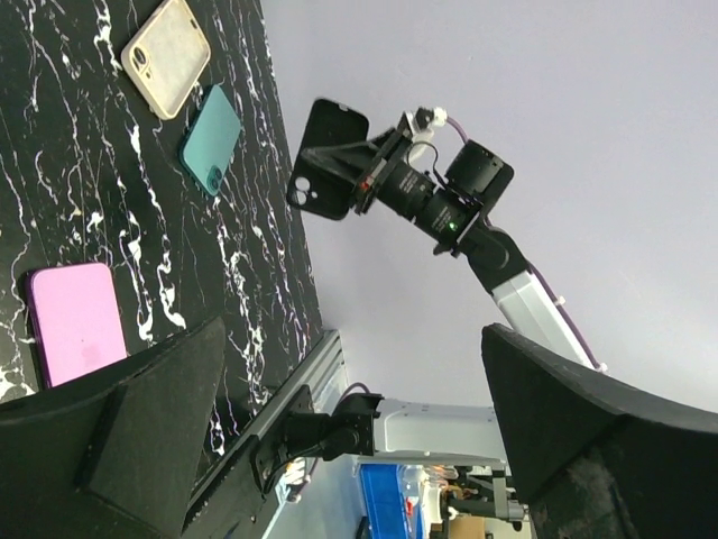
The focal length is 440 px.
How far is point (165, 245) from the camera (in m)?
0.450
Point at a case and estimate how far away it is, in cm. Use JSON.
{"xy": [165, 58], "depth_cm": 47.2}
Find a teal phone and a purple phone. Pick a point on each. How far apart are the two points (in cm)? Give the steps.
Teal phone: pixel (208, 148), depth ≈ 53.1 cm
Purple phone: pixel (73, 302), depth ≈ 33.5 cm
Offset in the image plane ≈ 17.8 cm
Depth offset = 53.1 − 33.5 = 19.6 cm
Straight-line distance = √(offset in the image plane² + depth offset²) = √(17.8² + 19.6²) = 26.5 cm
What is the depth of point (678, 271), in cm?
74.7
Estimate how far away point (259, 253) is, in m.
0.643
